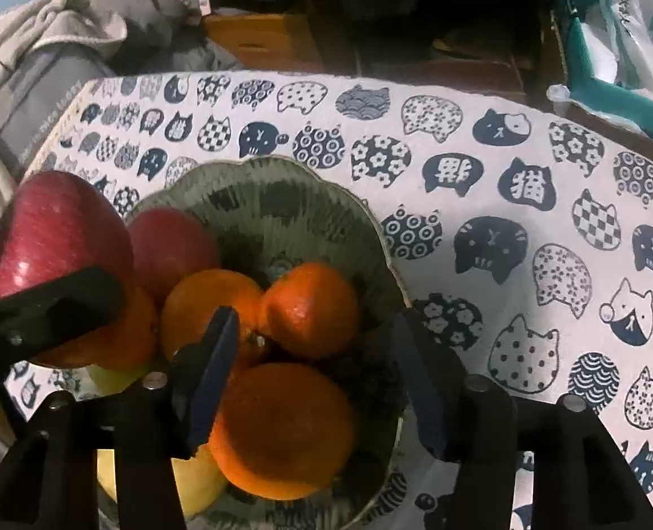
**Question:** How far apart are the bowl @ (x=267, y=185) and the counter @ (x=526, y=202) in real space, point to point?
a) 17.4 cm b) 9.2 cm
**Answer:** a

**Question:** checking depth order, the bowl @ (x=267, y=185) or the counter @ (x=526, y=202) nearer the camera?
a) the bowl b) the counter
**Answer:** b

**Question:** What's the camera's distance to the smaller red apple @ (x=174, y=247)?
a) 30.9 cm b) 87.8 cm c) 18.4 cm d) 52.1 cm
**Answer:** c

**Question:** Along the viewing direction, how far away is the orange @ (x=309, y=309)?
a) 8.8 cm b) 48.3 cm c) 27.4 cm d) 15.5 cm
**Answer:** d

**Question:** Camera-to-point at (x=455, y=119) range?
a) 14.2 cm b) 20.7 cm
**Answer:** b

**Question:** For this image, is the camera closer to the point at (x=393, y=223) or not, when compared with the point at (x=39, y=282)?
a) Yes b) No
**Answer:** b

